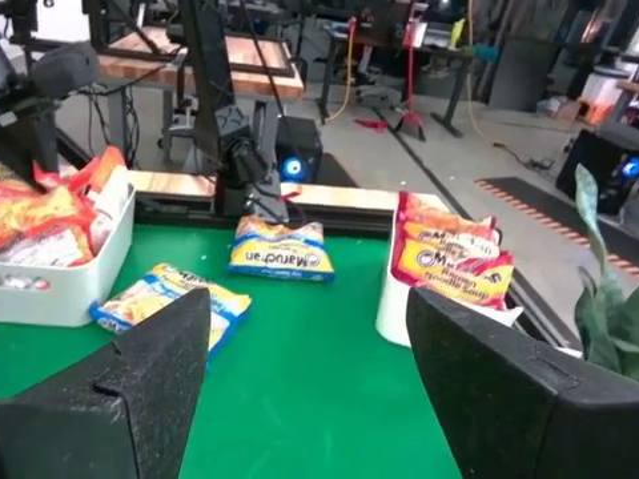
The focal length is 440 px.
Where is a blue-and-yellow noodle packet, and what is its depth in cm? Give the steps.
Position in the image: (276, 252)
Opposite edges: (234, 243), (326, 253)
Span in the image = √((326 − 234)² + (253 − 243)²) = 93 px
True span ≈ 11.9 cm
Depth = focal length × true span / span in the image = 440 × 11.9 / 93 = 56.3 cm
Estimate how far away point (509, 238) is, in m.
2.44
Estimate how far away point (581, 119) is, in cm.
450.2
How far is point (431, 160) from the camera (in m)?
3.42
